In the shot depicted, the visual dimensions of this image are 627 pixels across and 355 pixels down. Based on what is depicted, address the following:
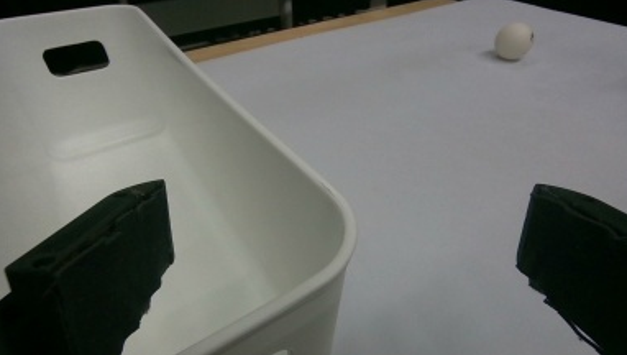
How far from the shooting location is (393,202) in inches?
9.37

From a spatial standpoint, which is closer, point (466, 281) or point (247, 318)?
point (247, 318)

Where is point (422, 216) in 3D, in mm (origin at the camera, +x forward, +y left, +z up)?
(229, -70, -25)

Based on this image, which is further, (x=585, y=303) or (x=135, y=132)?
(x=135, y=132)

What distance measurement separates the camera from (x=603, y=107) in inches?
13.20

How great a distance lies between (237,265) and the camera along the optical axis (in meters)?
0.199

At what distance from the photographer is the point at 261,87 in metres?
0.367

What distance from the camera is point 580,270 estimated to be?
0.069 meters

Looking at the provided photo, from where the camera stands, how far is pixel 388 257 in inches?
8.05

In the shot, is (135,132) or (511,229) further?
(135,132)

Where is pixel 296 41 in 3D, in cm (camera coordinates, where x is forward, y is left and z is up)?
(46.9, 2.2, 17.7)

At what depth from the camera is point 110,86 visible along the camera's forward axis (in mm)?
280

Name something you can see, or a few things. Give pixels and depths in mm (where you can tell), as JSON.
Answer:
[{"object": "ball", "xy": [512, 40], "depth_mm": 401}, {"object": "bin", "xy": [210, 183]}]

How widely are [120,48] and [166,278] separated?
0.604 ft

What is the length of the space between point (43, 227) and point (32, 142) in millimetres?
77

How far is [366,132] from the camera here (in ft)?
0.996

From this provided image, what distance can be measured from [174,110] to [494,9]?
0.557 metres

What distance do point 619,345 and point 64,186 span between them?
11.62 inches
